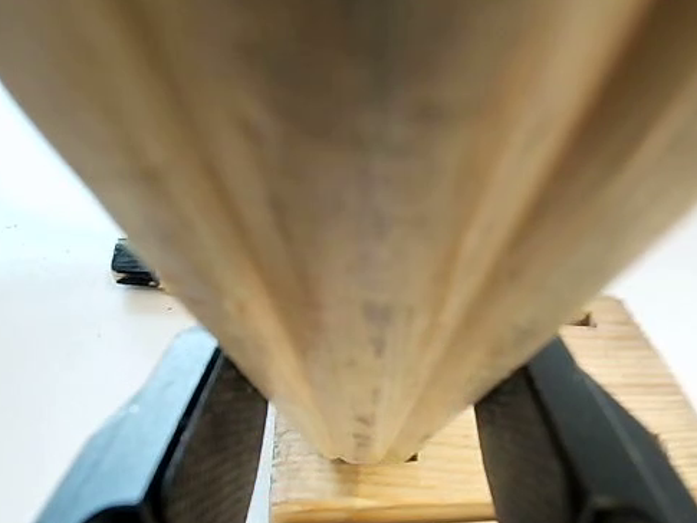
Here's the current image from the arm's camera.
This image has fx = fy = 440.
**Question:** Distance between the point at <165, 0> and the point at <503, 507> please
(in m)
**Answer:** 0.081

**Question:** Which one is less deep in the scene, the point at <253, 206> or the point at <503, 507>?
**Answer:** point at <253, 206>

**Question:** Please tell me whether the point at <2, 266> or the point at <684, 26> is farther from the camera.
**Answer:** point at <2, 266>

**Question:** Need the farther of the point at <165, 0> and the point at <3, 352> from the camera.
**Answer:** point at <3, 352>

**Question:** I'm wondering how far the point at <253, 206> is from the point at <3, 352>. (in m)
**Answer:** 0.262

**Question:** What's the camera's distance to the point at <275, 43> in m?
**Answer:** 0.036

